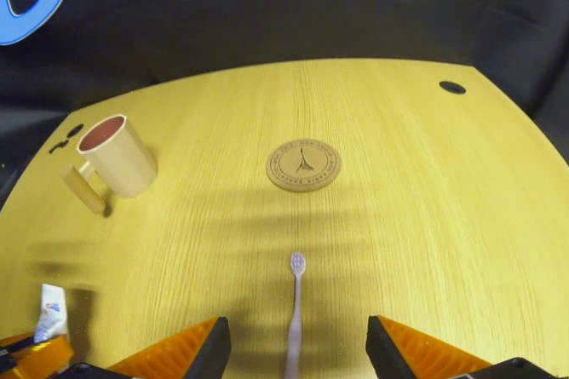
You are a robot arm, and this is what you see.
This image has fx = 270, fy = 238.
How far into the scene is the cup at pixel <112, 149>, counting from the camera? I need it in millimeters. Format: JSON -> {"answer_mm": 281}
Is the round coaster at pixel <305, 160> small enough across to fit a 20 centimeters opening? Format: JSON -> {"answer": true}
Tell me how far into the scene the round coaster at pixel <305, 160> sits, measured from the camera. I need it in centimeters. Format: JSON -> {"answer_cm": 34.1}
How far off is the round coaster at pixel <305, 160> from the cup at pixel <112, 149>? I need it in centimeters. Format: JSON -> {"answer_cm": 24.6}
